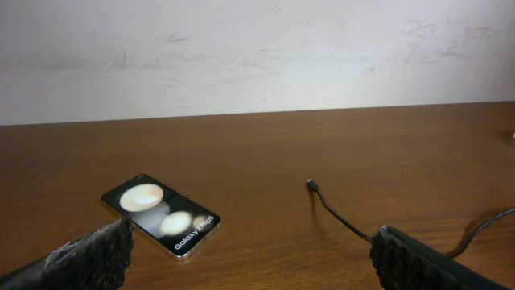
Depth estimate for the phone at x=178, y=221, please. Report lengths in centimeters.
Answer:
32.0 centimetres.
Is the phone at x=178, y=221 leftward or rightward of the gripper?
Answer:
Left.
